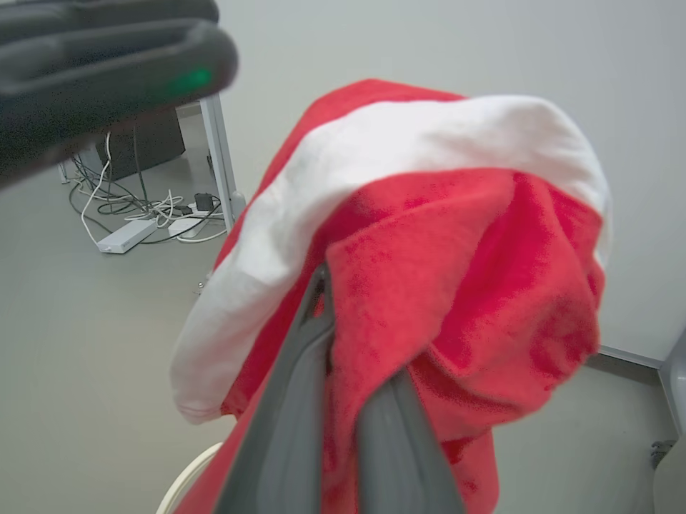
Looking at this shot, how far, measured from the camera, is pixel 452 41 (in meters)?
0.513

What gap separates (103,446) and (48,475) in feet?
0.274

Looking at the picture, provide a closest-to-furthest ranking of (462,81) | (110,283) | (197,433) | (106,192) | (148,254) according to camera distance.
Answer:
(462,81), (197,433), (110,283), (148,254), (106,192)

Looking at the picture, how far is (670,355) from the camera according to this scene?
578mm

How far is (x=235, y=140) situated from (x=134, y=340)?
1.691ft

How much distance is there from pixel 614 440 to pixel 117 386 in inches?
35.89

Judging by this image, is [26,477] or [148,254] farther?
[148,254]

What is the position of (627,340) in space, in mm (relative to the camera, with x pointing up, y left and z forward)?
(-150, -506, 605)

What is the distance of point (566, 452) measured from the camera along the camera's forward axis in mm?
550

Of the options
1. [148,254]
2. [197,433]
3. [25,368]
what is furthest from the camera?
[148,254]

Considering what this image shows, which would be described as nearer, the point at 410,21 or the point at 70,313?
the point at 410,21

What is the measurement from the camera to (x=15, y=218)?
1.395 meters

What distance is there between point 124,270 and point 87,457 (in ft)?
1.969

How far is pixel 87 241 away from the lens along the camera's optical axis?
1.204 m

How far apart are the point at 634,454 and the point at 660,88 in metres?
0.549

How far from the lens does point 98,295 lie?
93.9 centimetres

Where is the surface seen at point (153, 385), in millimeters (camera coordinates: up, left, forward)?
(-255, 374, 683)

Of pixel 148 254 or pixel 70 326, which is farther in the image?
pixel 148 254

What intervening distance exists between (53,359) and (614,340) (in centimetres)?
113.7

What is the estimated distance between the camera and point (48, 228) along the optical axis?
1304 millimetres

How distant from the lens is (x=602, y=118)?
47.3cm

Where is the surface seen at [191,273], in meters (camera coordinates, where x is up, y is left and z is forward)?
(-0.047, 0.439, 1.010)

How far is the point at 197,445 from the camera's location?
580 mm
